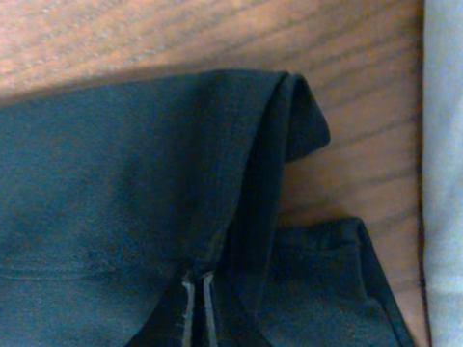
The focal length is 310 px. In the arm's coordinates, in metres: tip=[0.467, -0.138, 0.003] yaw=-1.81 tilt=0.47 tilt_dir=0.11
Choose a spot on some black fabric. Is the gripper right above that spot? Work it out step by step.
Black fabric: pixel (83, 197)
Spot straight below the gripper: (203, 275)
Offset right in the picture ≈ -0.045 m
Offset up in the picture ≈ 0.026 m
Picture right, in the arm's axes = (cos(yaw), sin(yaw)) = (cos(-1.81), sin(-1.81)) = (-0.237, -0.972)
Picture up, in the arm's axes = (-sin(yaw), cos(yaw)) = (0.972, -0.237)
Move = offset right · picture right + offset up · picture up = -0.045 · (-0.237, -0.972) + 0.026 · (0.972, -0.237) = (0.036, 0.038) m
New position = tip + move = (0.467, -0.138) + (0.036, 0.038) = (0.503, -0.100) m
Distance to move = √(0.036² + 0.038²) = 0.052 m
Lined up (within 0.02 m)? 0.052 ≥ 0.02, so no
